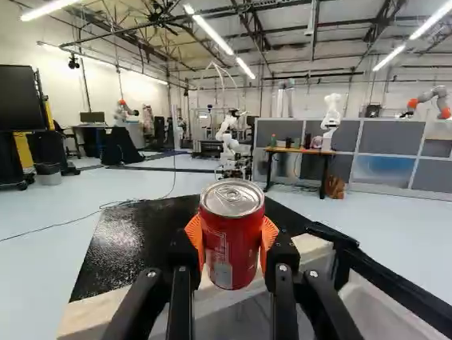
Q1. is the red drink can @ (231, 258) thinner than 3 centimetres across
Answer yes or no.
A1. No.

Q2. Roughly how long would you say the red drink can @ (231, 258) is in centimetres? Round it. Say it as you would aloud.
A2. Eleven centimetres.

